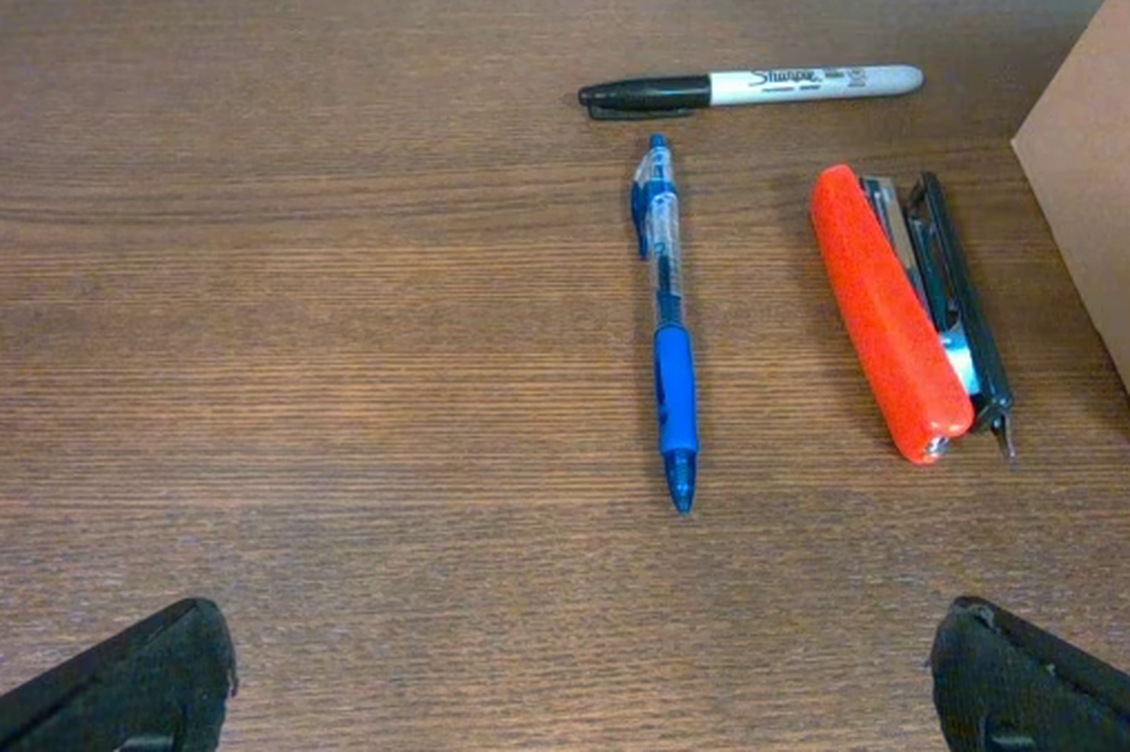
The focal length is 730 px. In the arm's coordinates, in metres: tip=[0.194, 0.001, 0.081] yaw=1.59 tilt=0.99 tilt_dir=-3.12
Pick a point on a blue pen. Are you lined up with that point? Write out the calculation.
Blue pen: pixel (650, 196)
Where the gripper would land if lowered straight down: (588, 712)
Error right in the picture ≈ 0.020 m
Error up in the picture ≈ 0.163 m
Picture right, in the arm's axes = (cos(yaw), sin(yaw)) = (cos(1.59), sin(1.59)) = (-0.019, 1.000)
Picture up, in the arm's axes = (-sin(yaw), cos(yaw)) = (-1.000, -0.019)
Move = error right × picture right + error up × picture up = 0.020 × (-0.019, 1.000) + 0.163 × (-1.000, -0.019) = (-0.163, 0.017) m
Goal = tip + move = (0.194, 0.001) + (-0.163, 0.017) = (0.031, 0.018) m
Distance to move = √((-0.163)² + 0.017²) = 0.164 m
Lined up (within 0.02 m)? 0.164 ≥ 0.02, so no
